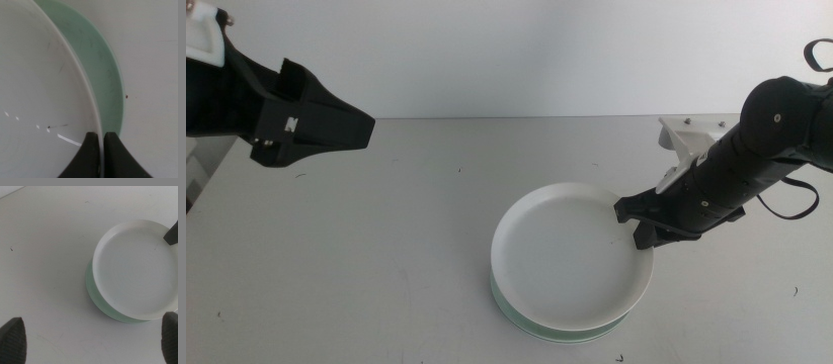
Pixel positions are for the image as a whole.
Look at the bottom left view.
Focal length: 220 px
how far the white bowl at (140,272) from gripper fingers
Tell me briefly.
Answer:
Around 31.2 cm to the white bowl at (140,272).
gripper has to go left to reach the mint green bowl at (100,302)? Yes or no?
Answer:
no
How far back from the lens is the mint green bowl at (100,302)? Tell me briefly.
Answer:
It's roughly 42.3 cm from the lens.
